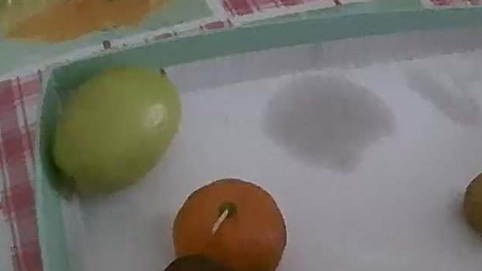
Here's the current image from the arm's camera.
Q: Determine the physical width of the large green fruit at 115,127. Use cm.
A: ~4.9 cm
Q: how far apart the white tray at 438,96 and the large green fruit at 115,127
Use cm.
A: ~15.6 cm
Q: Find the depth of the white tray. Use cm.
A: ~21.5 cm
